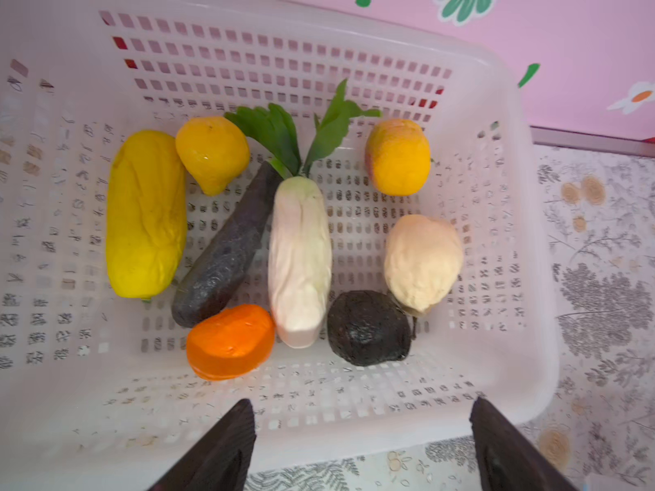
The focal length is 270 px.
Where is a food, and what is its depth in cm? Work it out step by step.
Position in the image: (422, 261)
Edges: (409, 309), (433, 219)
Apparent size = √((433 - 409)² + (309 - 219)²) = 93 px
True size ≈ 7.6 cm
Distance = focal length · true size / apparent size = 270 · 7.6 / 93 = 22.1 cm
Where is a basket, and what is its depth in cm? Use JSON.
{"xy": [532, 237], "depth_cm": 20.0}
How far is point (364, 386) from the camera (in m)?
0.206
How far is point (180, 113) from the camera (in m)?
0.236
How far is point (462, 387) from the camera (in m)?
0.202
